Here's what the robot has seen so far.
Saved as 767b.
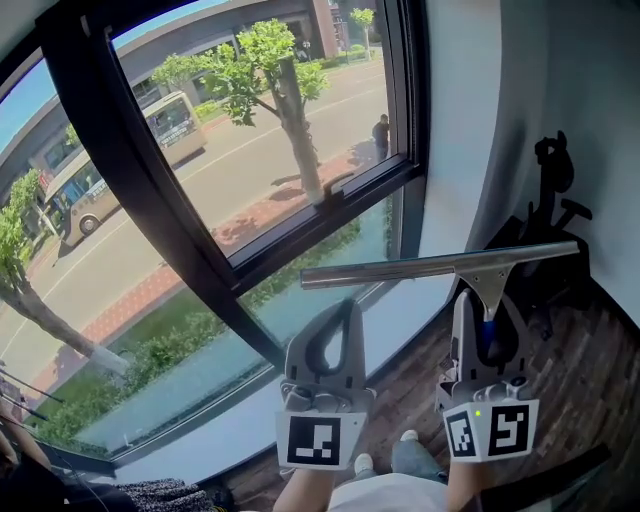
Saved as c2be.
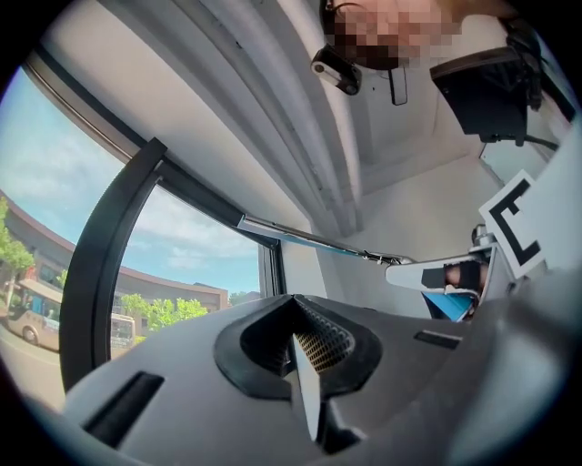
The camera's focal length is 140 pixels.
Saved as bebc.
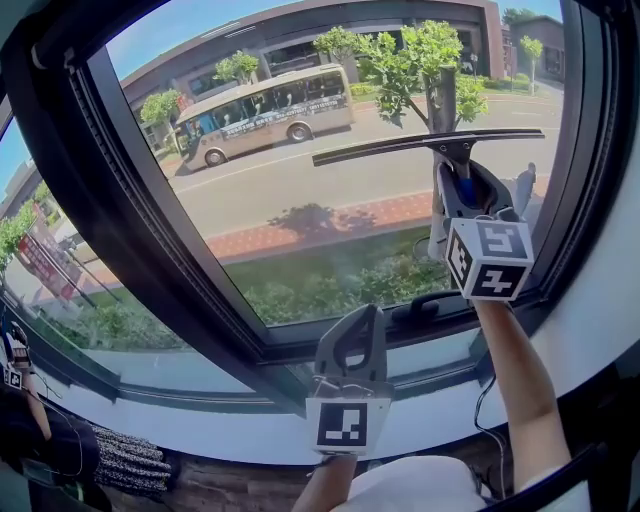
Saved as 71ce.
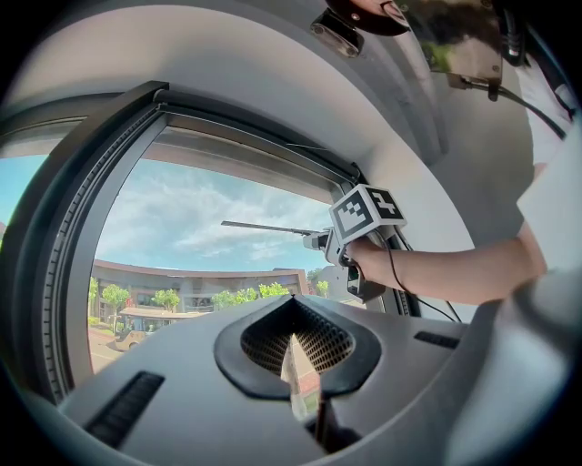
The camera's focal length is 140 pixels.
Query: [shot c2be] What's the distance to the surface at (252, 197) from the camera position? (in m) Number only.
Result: 0.668
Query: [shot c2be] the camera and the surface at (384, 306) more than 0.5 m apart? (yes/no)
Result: yes
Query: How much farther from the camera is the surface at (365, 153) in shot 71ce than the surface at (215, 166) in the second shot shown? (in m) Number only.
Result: 0.078
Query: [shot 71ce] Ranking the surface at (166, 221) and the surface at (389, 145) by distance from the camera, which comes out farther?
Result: surface at (389, 145)
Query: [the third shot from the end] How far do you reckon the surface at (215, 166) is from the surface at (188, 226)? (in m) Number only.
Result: 0.326
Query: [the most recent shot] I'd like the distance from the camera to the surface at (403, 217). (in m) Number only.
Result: 0.159
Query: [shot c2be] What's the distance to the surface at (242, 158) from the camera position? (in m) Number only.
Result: 0.488
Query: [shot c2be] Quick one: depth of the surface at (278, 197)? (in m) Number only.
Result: 0.686
